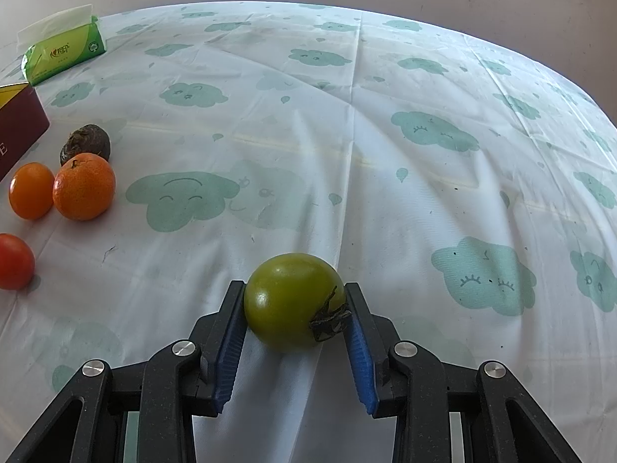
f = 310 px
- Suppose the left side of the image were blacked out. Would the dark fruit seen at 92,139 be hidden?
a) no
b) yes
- b) yes
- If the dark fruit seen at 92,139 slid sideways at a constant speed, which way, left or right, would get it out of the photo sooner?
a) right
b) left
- b) left
